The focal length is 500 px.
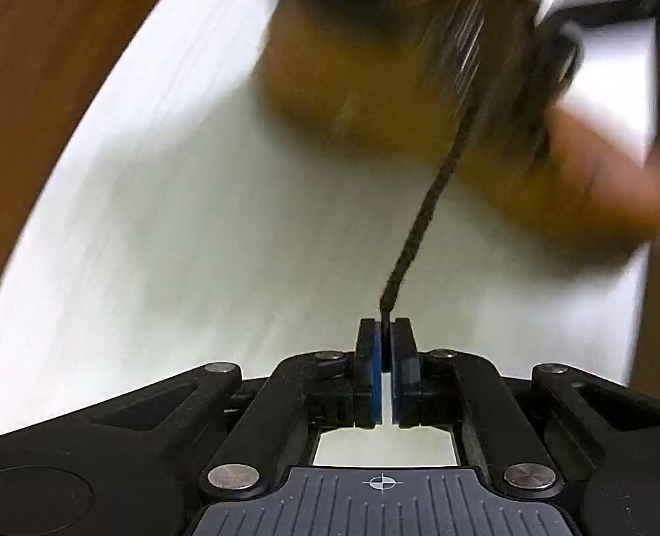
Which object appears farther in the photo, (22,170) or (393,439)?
(22,170)

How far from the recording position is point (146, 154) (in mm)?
300

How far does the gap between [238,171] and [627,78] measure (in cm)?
30.5

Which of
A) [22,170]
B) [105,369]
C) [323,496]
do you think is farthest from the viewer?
[22,170]

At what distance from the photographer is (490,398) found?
7.7 centimetres

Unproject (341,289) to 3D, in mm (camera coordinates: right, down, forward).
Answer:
(7, 12, 292)

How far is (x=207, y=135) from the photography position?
305 millimetres

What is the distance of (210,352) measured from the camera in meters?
0.281

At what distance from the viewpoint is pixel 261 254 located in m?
0.294

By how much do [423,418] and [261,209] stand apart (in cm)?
22.2

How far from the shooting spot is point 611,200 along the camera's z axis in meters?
0.248

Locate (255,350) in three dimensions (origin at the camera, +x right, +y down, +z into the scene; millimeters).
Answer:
(-43, 48, 283)

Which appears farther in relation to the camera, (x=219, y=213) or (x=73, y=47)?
(x=73, y=47)

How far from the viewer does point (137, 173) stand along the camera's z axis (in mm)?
298

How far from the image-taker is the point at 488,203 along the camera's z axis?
29.9 centimetres

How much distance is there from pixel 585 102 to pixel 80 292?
36.9 cm

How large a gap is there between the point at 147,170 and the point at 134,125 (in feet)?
0.112

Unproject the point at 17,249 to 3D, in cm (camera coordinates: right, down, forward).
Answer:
(-20.4, -0.6, 28.3)

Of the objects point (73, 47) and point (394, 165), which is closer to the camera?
point (394, 165)

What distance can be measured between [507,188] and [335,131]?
108mm

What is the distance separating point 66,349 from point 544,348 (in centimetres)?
29.1

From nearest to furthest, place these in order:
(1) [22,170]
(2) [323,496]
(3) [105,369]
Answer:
(2) [323,496] < (3) [105,369] < (1) [22,170]

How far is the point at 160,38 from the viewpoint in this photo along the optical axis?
316 mm
